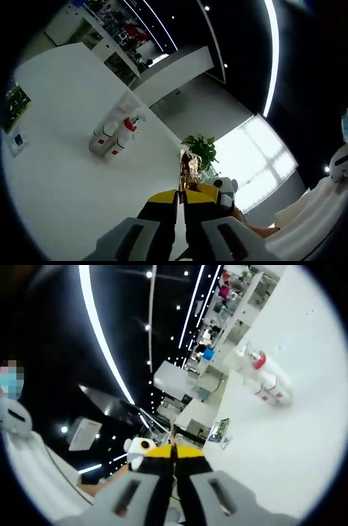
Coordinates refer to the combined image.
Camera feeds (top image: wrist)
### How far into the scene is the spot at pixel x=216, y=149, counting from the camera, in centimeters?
243.4 cm

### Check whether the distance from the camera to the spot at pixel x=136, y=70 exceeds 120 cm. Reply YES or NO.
YES

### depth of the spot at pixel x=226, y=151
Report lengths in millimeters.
2329 mm

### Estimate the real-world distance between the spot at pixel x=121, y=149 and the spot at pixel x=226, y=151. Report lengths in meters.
2.379 m

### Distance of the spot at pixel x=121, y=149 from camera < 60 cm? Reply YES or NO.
YES

